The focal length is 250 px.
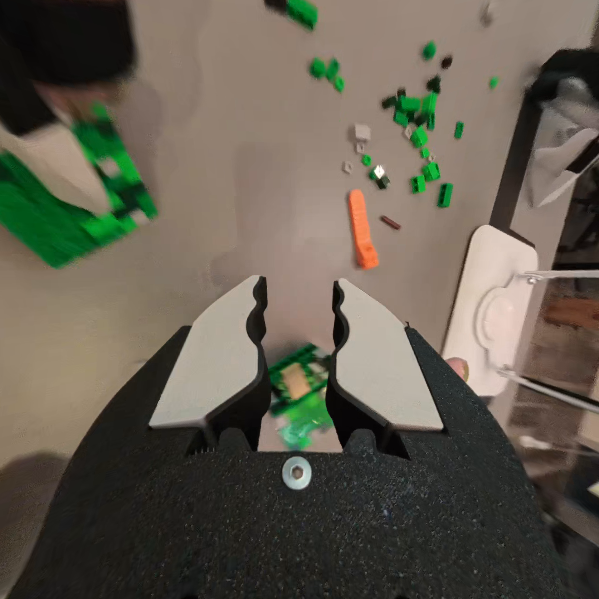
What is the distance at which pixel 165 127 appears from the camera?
168 mm

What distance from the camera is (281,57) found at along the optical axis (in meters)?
0.193

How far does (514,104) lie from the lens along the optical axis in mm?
316

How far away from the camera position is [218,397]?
0.067 meters

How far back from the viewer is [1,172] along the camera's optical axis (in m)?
0.102

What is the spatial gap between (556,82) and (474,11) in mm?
132

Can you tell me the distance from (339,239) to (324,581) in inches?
8.79

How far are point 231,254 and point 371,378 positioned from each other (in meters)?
0.155

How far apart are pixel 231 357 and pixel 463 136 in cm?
35.7

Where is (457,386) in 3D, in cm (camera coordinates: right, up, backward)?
(4.5, -2.5, -7.1)

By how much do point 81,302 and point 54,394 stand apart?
61mm

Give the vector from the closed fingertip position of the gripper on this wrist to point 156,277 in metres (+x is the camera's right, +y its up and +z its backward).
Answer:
(-0.101, 0.005, -0.033)

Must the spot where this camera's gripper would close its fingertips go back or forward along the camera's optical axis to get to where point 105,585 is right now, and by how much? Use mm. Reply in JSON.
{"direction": "back", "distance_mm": 106}

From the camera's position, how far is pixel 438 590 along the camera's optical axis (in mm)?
37

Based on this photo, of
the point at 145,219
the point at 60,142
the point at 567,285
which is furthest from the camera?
the point at 567,285

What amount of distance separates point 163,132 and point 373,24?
0.212 m

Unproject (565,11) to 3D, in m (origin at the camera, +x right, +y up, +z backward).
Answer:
(0.364, 0.393, -0.343)

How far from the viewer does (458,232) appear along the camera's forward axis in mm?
303

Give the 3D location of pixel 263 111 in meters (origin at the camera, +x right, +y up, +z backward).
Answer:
(-0.027, 0.144, -0.193)

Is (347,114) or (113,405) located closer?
(113,405)

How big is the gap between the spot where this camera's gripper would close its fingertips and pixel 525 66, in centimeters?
43.7

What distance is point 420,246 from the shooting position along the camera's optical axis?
0.279 m

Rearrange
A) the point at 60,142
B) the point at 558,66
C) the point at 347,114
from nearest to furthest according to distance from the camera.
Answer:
the point at 60,142, the point at 347,114, the point at 558,66

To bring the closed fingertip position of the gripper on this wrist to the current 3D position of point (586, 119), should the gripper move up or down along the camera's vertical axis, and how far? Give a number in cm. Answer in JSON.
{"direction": "up", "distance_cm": 21.0}

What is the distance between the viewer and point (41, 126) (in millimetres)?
85

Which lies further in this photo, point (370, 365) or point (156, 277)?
point (156, 277)

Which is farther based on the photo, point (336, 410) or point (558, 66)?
point (558, 66)
